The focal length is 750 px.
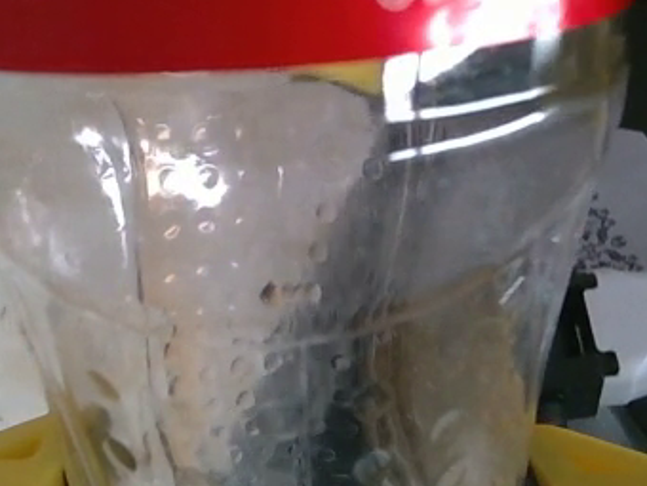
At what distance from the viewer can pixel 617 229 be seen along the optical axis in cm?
72.9

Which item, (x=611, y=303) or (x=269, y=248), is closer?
(x=269, y=248)

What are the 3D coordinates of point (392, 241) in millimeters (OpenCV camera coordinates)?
(6, 0, 64)

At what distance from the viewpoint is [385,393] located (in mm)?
68

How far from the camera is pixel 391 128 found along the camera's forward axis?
0.06 m

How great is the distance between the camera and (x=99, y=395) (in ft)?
0.22

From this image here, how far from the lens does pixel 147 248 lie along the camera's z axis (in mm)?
63

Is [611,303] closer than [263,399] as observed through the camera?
No

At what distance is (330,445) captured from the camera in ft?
0.22

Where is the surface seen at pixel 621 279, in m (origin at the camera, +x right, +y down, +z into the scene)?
(0.159, 0.019, 0.406)

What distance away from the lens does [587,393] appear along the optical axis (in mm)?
395

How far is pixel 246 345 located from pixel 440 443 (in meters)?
0.02

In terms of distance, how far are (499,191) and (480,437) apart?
0.02 metres

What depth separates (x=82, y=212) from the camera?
6.3 cm

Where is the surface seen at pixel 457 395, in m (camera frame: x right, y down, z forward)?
(0.012, 0.014, 0.070)

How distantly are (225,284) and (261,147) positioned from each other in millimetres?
12

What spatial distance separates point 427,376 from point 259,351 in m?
0.01

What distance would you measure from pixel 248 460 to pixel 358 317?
0.02m

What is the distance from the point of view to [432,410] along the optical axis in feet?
0.23

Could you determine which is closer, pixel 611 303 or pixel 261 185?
pixel 261 185
